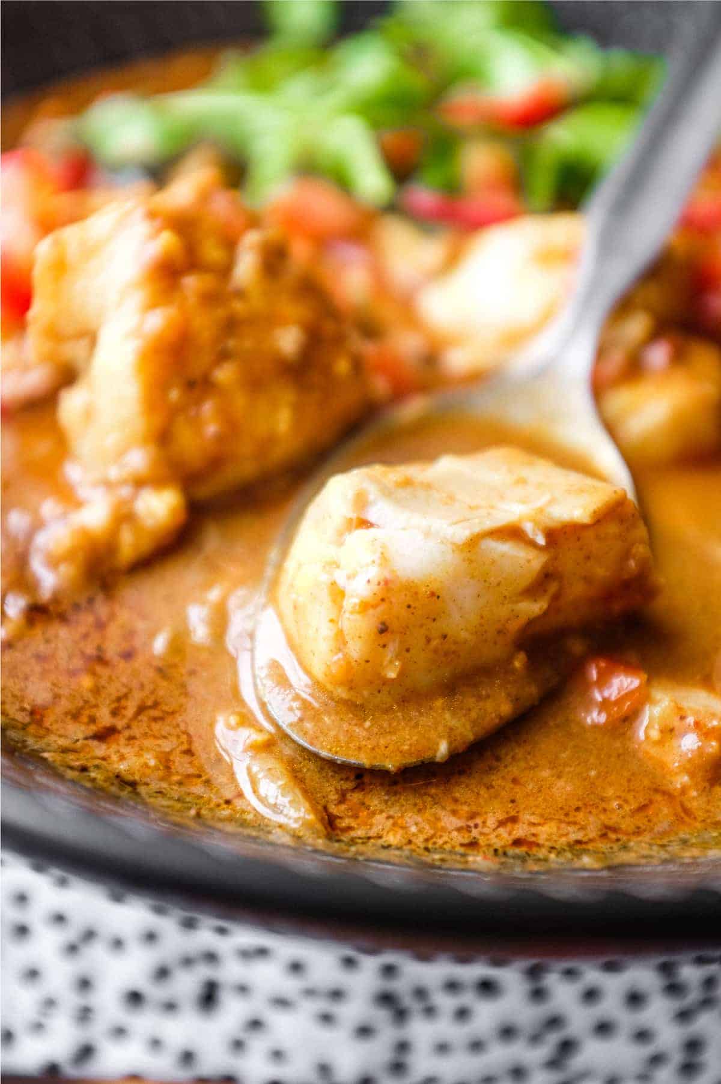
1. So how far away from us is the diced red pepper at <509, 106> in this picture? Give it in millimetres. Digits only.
279
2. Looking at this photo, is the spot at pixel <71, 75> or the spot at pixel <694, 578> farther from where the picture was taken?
spot at pixel <71, 75>
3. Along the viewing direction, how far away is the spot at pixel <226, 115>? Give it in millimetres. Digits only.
276
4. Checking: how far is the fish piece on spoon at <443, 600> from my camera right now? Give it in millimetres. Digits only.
179
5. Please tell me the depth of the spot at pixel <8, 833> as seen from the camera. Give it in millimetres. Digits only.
162
